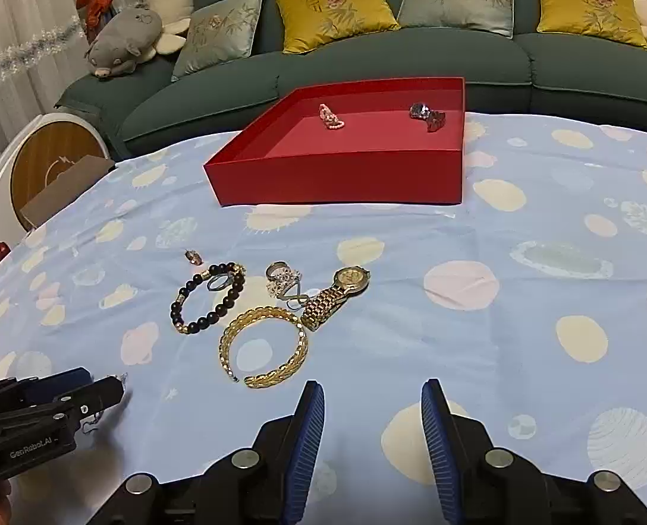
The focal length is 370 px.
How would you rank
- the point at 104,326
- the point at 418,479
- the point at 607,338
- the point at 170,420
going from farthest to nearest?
the point at 104,326, the point at 170,420, the point at 607,338, the point at 418,479

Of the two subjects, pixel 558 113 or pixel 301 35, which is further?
pixel 301 35

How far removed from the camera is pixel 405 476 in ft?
0.474

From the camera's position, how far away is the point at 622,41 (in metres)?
0.746

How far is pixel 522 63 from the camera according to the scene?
759 mm

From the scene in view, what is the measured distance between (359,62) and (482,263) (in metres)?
0.887

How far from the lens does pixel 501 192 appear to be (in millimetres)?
286

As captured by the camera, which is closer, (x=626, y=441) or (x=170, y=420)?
(x=626, y=441)

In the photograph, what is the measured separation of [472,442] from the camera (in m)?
0.076

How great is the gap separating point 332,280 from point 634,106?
1.003 meters

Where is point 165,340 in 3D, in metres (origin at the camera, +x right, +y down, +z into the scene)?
(-0.118, 0.055, 0.250)

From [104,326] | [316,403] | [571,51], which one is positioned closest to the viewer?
[316,403]

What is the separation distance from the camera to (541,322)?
0.185 m

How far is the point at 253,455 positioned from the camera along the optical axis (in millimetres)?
76

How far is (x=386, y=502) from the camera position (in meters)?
0.137

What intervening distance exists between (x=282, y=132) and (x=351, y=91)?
11.2 cm

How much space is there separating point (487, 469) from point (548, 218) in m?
0.247

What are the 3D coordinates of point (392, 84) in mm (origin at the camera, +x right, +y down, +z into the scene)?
(87, -246, 452)

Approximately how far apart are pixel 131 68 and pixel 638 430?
5.717 feet

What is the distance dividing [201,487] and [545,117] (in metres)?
0.509

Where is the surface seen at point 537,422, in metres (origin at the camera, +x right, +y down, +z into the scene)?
(0.103, 0.077, 0.143)

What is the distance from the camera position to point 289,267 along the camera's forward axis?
27.3 cm

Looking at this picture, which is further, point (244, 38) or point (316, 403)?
point (244, 38)
